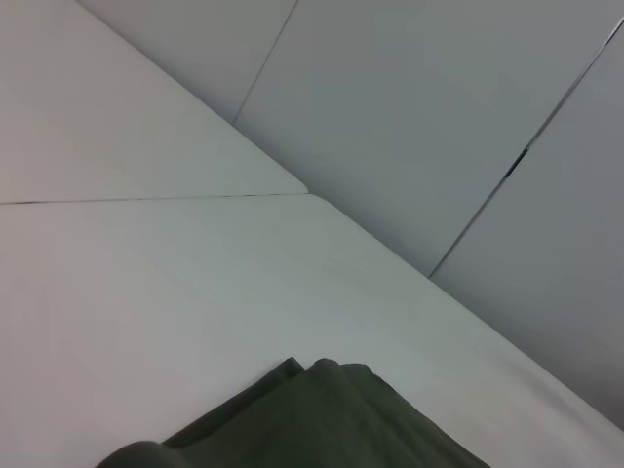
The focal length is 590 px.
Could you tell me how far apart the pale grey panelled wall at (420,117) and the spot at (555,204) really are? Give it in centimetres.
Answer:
20.7 cm
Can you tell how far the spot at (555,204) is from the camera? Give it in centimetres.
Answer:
75.1 cm
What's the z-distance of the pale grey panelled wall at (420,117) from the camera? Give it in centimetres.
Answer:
81.2 cm
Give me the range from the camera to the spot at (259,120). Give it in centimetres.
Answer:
92.4 cm
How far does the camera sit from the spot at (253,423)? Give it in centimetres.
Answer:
30.5 cm
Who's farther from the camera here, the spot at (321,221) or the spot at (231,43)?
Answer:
the spot at (231,43)
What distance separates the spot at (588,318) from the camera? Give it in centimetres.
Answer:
75.0 cm
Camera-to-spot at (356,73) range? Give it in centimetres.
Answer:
84.6 cm
